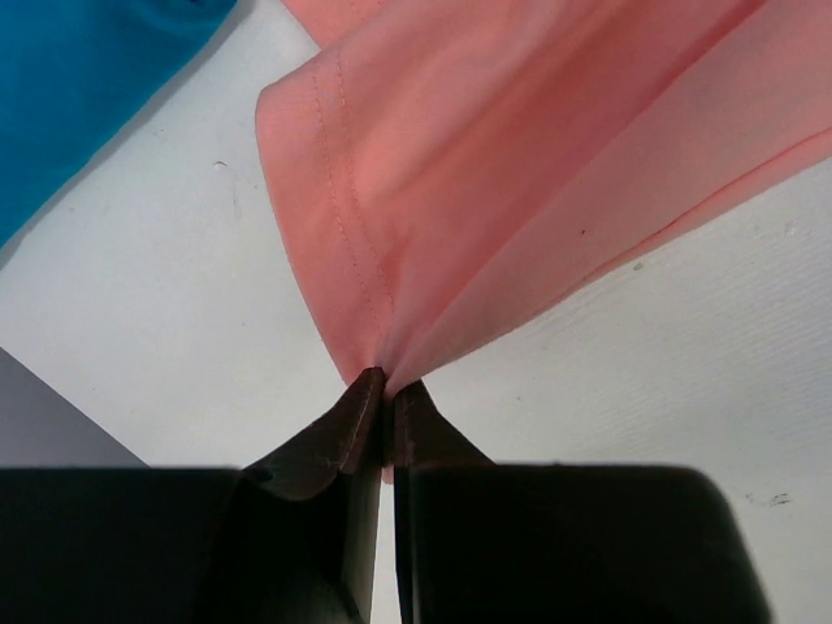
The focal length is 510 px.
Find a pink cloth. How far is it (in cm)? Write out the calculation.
Position in the image: (472, 156)
Edge pixels: (271, 196), (750, 196)
Apparent size = 750 − 271 = 479 px
Actual size ≈ 15.8 cm
Distance from the camera = focal length × actual size / apparent size = 510 × 15.8 / 479 = 16.8 cm
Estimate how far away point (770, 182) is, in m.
0.151
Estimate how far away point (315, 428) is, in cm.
9.7
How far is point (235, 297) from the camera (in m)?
0.224
